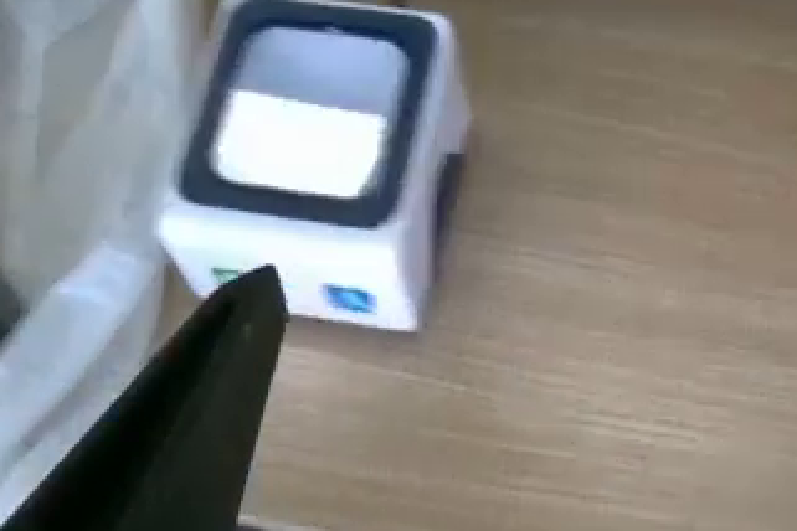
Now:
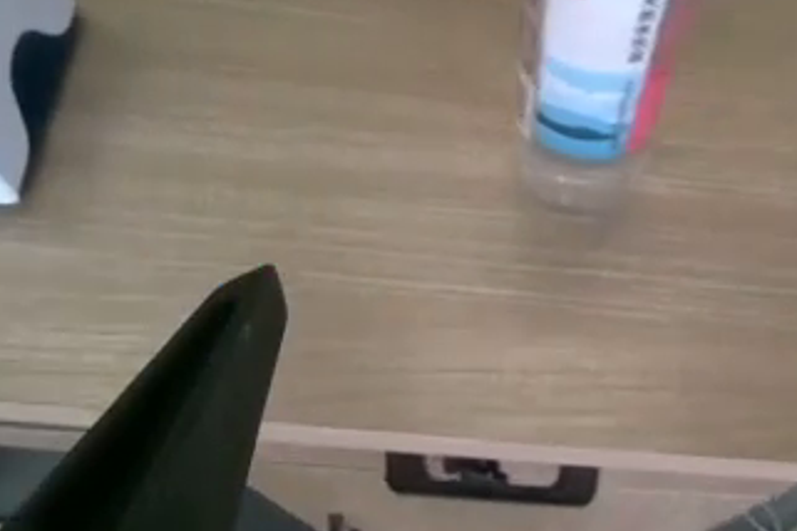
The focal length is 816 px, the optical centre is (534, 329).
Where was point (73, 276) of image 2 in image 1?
[462, 416]
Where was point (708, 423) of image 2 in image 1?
out of view
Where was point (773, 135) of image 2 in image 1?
out of view
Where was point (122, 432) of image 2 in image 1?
on the gripper
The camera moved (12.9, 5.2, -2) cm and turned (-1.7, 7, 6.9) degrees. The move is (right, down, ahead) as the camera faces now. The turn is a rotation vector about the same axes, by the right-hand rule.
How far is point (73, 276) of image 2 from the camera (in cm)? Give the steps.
Match in image 1: (462, 416)
Lens distortion: small
With the camera's turn undone = (462, 416) rotated by (1.7, -7, -6.9) degrees = (370, 407)
Shift in x = 370 - 73 = 297 px
Pixels from centre = 370 - 534 = -164 px
Depth = (focal length × move right - pixels from centre × move ahead) / shift = (816 × 12.9 - (-164) × (-2)) / 297 = (10526.4 - 328) / 297 = 10198.4 / 297 = 34.3 cm
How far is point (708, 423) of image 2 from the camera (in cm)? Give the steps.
Match in image 1: out of view, so can't triangulate
Depth ≈ 33.6 cm
